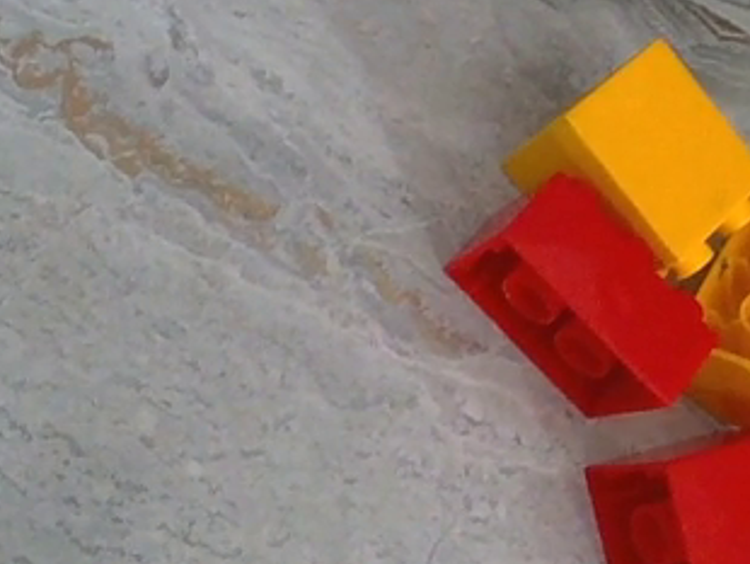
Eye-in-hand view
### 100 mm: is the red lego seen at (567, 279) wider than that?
No.

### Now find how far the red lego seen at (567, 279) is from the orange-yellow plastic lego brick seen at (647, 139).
About 37 mm.

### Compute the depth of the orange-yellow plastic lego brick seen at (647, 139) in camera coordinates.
About 196 mm.

